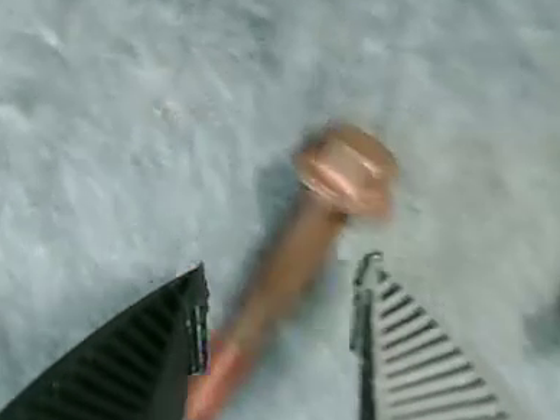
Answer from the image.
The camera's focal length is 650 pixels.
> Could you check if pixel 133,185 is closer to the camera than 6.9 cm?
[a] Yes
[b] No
b
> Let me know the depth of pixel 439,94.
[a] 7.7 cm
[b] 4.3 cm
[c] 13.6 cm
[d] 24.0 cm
c
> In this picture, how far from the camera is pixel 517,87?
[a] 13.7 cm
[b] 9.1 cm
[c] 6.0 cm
a
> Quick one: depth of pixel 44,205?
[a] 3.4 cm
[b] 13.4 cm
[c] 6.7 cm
b
